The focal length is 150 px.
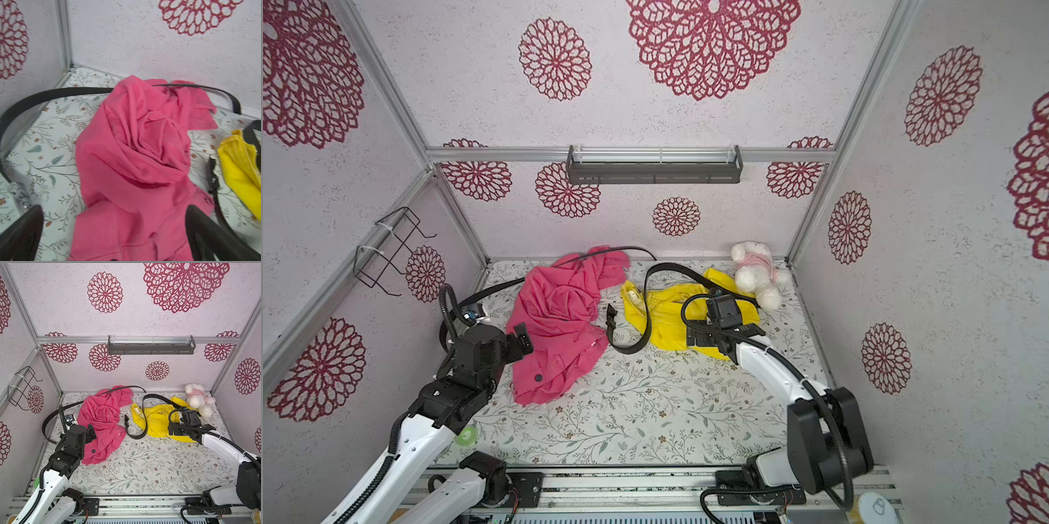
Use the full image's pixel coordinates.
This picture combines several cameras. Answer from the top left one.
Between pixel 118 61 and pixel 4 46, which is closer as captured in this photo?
pixel 4 46

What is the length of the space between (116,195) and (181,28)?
473 mm

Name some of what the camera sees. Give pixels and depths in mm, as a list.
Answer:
- pink trousers (132, 146): 326 mm

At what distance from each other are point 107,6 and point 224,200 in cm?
59.5

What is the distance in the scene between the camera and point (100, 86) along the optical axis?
51.9 centimetres

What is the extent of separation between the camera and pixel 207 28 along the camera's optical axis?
44.5cm

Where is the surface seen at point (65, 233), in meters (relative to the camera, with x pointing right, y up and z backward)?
(-0.118, -0.175, -0.262)

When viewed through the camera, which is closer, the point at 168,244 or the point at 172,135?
the point at 168,244

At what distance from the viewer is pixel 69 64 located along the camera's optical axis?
0.569 metres

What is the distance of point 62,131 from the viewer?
38.0 cm

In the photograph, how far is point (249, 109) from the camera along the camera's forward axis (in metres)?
0.582

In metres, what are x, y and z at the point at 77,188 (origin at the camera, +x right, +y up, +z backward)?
(-0.114, -0.116, -0.307)

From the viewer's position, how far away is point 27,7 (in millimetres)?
343

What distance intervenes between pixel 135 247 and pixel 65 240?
0.130 meters

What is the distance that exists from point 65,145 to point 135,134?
0.583 feet

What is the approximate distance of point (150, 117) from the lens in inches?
14.83

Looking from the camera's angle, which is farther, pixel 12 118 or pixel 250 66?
pixel 250 66

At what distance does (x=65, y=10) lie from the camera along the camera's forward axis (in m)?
0.461
